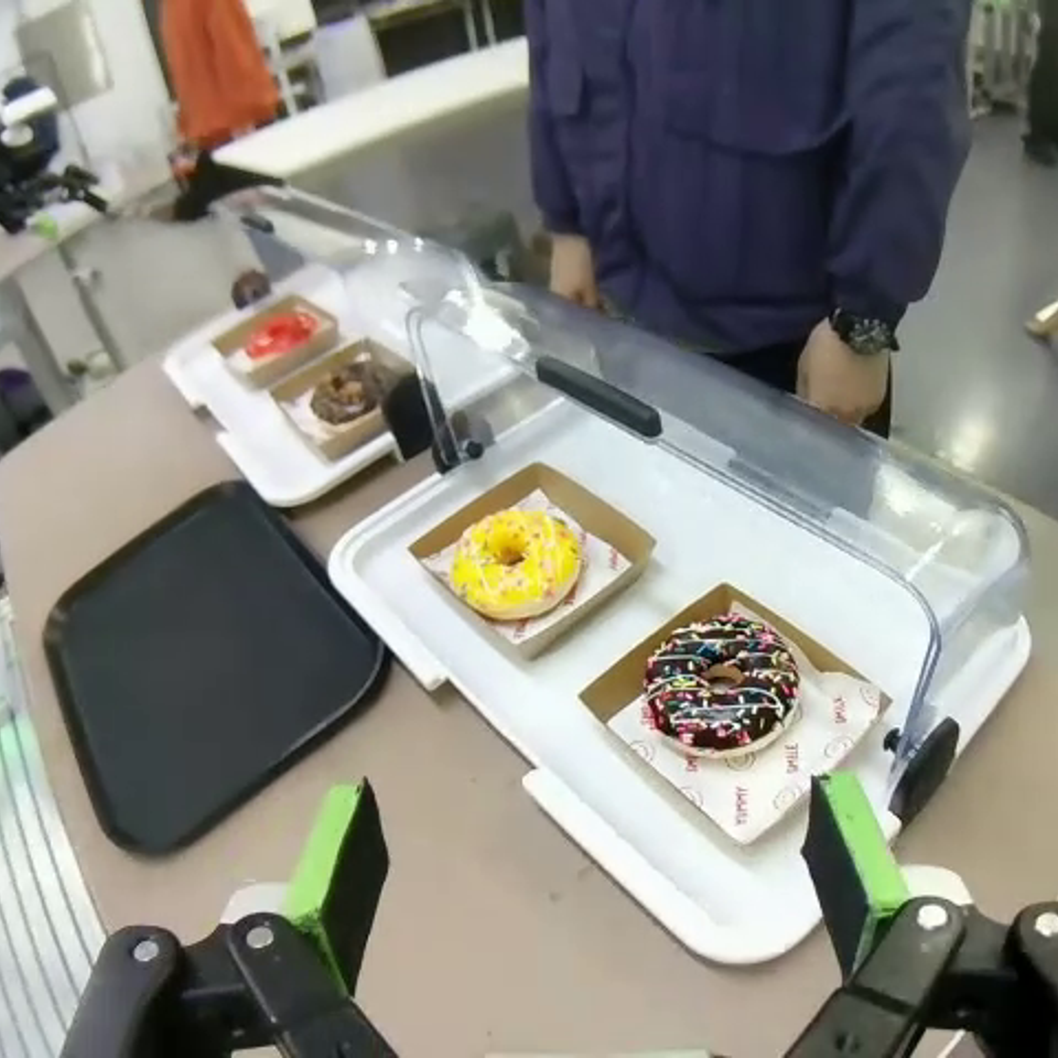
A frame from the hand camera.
In the frame, the chocolate donut at (724, 677) relative to the black tray at (206, 651) is on the right.
The side of the image the yellow donut at (519, 560) must move toward to reach the black tray at (206, 651) is the left.
